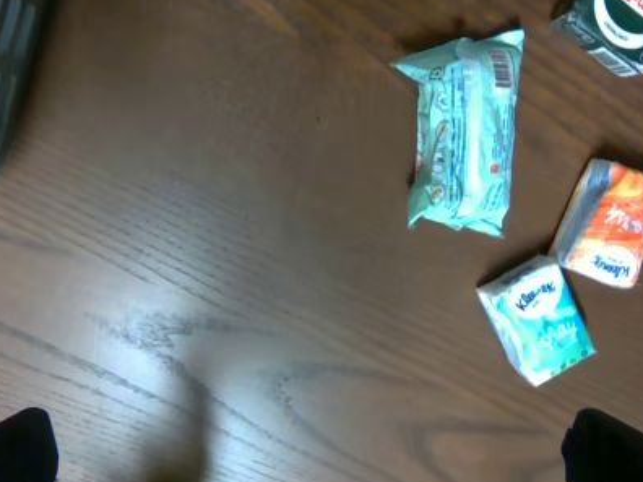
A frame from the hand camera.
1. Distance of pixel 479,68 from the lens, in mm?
306 mm
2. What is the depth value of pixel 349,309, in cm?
36.3 cm
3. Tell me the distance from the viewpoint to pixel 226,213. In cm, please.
34.1 cm
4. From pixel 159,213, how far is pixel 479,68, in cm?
21.3 cm
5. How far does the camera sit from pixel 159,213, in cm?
33.7 cm
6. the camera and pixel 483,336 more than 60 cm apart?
no
